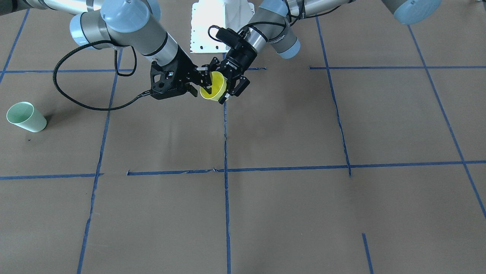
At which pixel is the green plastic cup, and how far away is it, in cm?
(22, 114), 83.2 cm
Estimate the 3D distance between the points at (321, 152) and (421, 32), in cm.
75.1
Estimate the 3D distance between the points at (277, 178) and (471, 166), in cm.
66.1
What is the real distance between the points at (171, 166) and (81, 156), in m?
0.29
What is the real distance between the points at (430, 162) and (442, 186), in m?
0.08
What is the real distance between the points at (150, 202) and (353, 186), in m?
0.63
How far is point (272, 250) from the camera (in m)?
0.75
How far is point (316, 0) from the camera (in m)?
0.84
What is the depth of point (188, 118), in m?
0.91
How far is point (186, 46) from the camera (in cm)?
103.1
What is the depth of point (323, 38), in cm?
107.9
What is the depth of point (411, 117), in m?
0.95
